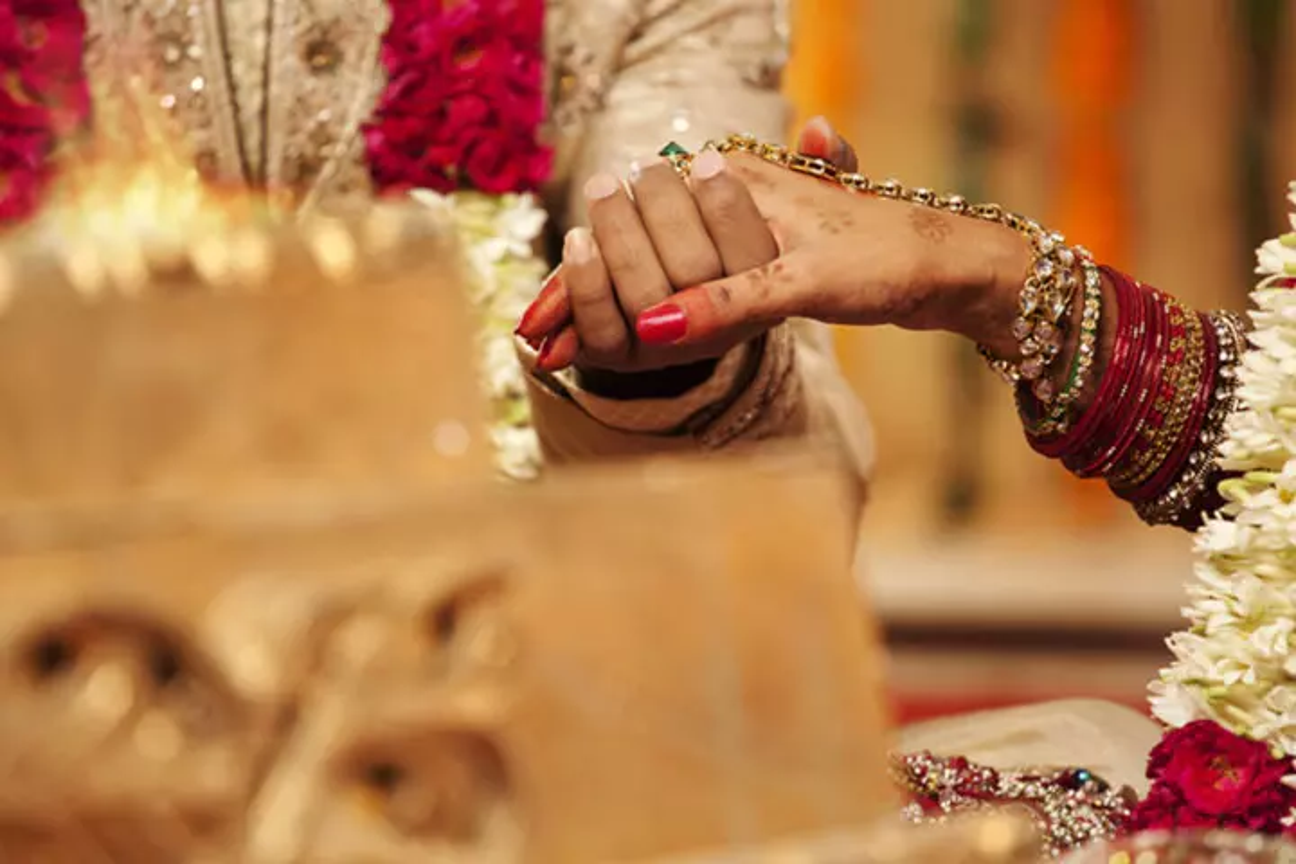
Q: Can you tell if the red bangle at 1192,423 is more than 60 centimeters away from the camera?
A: Yes
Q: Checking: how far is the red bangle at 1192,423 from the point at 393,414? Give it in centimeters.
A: Looks like 39.0 centimeters.
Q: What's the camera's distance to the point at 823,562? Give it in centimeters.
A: I'd say 60.0 centimeters.
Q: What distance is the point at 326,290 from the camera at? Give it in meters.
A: Looks like 0.591 meters.
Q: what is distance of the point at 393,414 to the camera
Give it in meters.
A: I'd estimate 0.593 meters.
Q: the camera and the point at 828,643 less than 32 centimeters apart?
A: No
